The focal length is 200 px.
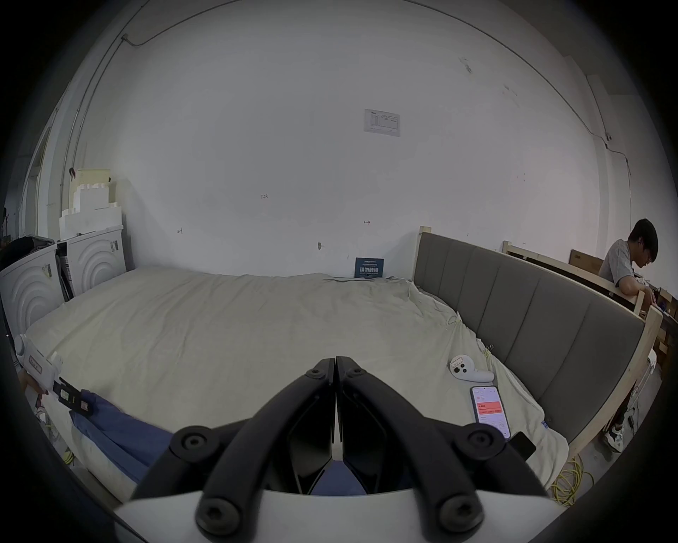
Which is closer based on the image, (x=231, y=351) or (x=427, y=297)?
(x=231, y=351)

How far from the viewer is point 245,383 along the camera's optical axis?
1.270 feet

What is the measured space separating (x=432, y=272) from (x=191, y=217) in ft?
4.841

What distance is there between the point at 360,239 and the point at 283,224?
0.463m

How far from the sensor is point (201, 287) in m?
0.866

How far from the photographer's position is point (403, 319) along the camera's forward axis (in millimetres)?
692

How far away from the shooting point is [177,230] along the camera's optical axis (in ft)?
3.509

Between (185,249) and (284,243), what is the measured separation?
73.2 centimetres

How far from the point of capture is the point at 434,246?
0.926 meters

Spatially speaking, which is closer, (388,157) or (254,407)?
(254,407)

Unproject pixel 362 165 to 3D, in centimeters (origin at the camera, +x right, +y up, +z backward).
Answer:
(13.4, 61.8, -105.3)

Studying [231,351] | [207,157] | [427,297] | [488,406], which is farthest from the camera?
[207,157]

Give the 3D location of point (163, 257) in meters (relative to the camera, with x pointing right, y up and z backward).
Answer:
(-1.304, 0.109, -1.110)

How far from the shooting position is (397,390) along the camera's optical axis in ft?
1.299

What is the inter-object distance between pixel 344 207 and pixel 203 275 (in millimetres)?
939

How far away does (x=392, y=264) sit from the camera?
1237mm

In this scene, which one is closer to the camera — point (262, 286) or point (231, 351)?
point (231, 351)

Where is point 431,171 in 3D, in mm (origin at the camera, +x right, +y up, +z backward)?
(579, 628, -1076)

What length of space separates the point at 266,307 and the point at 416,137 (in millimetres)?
1263

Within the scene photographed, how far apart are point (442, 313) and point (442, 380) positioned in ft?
1.159

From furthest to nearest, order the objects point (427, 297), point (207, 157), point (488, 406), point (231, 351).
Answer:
point (207, 157), point (427, 297), point (231, 351), point (488, 406)

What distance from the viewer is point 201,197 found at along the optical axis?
102.9cm

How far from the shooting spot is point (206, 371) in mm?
392
